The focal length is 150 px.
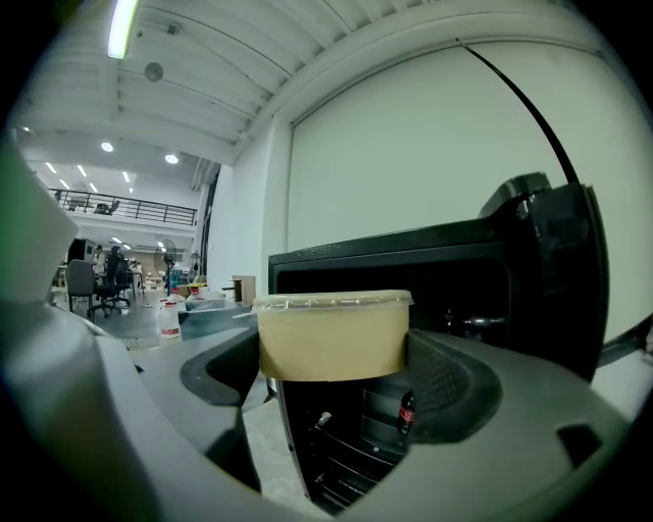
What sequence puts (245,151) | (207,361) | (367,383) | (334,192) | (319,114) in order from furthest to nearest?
(245,151), (319,114), (334,192), (367,383), (207,361)

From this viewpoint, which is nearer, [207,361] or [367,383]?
[207,361]

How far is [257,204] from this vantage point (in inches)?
45.64

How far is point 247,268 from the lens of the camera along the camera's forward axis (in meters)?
1.194

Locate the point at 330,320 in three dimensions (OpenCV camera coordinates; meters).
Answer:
(0.001, 0.031, 0.070)

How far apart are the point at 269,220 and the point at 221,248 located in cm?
123.6

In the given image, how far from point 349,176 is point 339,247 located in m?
0.806

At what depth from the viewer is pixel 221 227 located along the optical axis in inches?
75.23

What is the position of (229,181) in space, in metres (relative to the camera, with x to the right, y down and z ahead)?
(-1.505, -1.127, 1.962)

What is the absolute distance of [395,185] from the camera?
0.669 m

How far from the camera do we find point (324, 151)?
3.247 feet

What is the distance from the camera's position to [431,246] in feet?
0.399

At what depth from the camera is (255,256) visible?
3.619 ft

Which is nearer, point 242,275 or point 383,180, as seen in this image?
point 383,180

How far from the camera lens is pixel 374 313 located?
70 millimetres

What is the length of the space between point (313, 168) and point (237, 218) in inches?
39.07

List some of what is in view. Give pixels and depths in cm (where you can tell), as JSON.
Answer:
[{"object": "tan lidded container", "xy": [333, 332], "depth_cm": 6.9}, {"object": "red label", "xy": [407, 414]}, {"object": "fridge door", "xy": [555, 274]}, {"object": "open black mini fridge", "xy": [407, 266], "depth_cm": 14.0}]
